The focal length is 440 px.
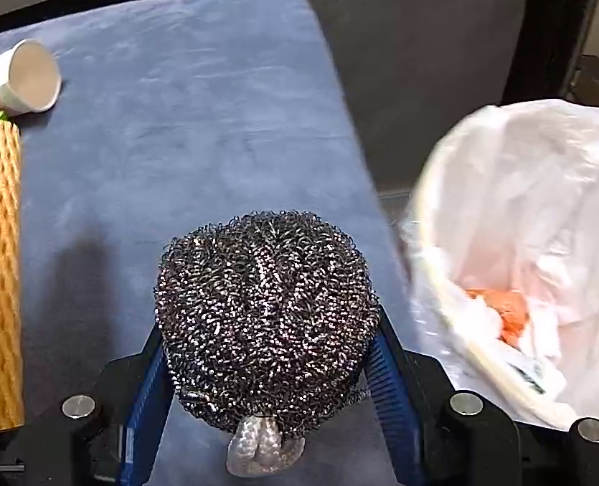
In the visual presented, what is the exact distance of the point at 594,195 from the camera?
1.027 ft

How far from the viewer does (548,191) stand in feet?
1.114

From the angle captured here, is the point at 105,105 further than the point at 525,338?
No

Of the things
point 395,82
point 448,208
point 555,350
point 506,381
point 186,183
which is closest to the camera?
point 506,381

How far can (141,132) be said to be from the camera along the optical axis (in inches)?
11.20

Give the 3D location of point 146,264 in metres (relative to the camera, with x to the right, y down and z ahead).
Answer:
(-0.079, 0.012, 0.222)

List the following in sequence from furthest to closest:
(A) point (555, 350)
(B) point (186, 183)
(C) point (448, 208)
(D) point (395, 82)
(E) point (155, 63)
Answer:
(D) point (395, 82) → (A) point (555, 350) → (E) point (155, 63) → (C) point (448, 208) → (B) point (186, 183)

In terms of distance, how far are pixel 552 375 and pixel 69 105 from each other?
0.500 meters

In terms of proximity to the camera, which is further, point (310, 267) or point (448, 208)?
point (448, 208)

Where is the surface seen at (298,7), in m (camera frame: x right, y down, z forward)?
(0.001, -0.231, 0.396)

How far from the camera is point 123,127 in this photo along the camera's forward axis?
28.8cm

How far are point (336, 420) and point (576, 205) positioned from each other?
0.290 meters

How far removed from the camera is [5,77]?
0.244 meters

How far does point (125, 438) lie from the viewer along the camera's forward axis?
0.069 metres

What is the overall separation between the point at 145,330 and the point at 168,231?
0.195 ft

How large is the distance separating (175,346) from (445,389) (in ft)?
0.189

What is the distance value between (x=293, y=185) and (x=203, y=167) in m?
0.057

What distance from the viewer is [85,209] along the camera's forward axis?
9.62 inches

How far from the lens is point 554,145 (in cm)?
30.8

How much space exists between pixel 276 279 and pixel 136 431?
0.042 m

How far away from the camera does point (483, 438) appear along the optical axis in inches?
2.65

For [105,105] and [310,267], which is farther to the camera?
[105,105]

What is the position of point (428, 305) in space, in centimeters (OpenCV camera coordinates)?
(6.5, 3.2, 21.7)
